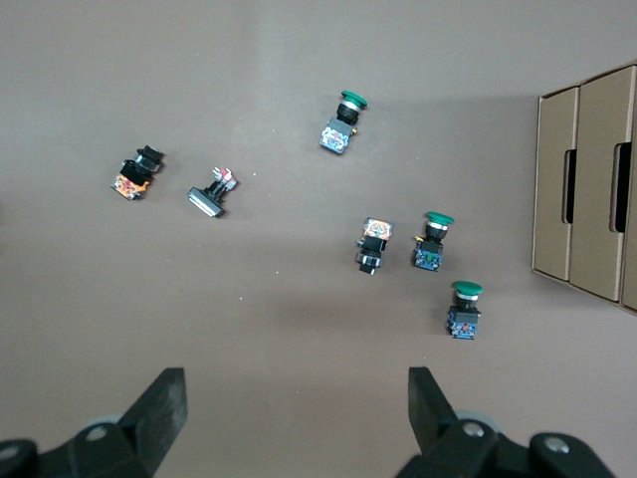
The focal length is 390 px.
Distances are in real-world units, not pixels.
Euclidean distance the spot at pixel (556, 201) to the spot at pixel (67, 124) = 67.5 centimeters
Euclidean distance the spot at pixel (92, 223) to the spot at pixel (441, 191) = 50.8 centimeters
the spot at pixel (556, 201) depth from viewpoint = 49.2 centimeters
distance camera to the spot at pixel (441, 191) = 54.4 centimeters
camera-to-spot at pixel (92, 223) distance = 56.0 centimeters
